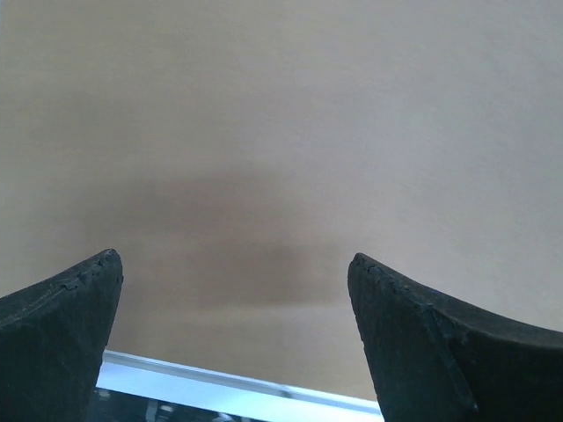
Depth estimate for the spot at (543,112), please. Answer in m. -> About 0.214 metres.
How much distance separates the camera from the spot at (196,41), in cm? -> Roughly 19.7 centimetres.
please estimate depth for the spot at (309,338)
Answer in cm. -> Depth: 21.2 centimetres.
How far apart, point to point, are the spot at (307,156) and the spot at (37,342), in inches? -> Best guess: 6.1 inches.
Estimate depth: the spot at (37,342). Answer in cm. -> Its depth is about 8.2 centimetres.
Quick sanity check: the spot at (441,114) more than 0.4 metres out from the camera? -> No
